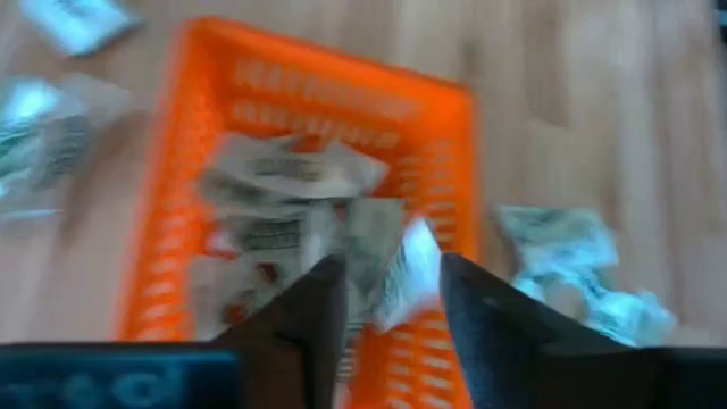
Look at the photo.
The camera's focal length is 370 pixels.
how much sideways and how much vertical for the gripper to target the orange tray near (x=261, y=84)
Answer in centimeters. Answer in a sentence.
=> Shift it 5.3 cm to the left and 5.2 cm up.
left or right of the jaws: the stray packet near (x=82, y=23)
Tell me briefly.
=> Left for the stray packet near (x=82, y=23).
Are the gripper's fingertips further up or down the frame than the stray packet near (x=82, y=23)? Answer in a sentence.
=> In the frame, the gripper's fingertips appear further down.
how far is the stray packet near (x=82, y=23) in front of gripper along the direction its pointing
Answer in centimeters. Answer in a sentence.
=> It's 7.7 cm.
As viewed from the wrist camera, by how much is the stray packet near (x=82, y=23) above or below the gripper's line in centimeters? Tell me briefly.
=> Should be 7.7 cm up.
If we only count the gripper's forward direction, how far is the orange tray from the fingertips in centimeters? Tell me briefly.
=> Approx. 6.0 cm.
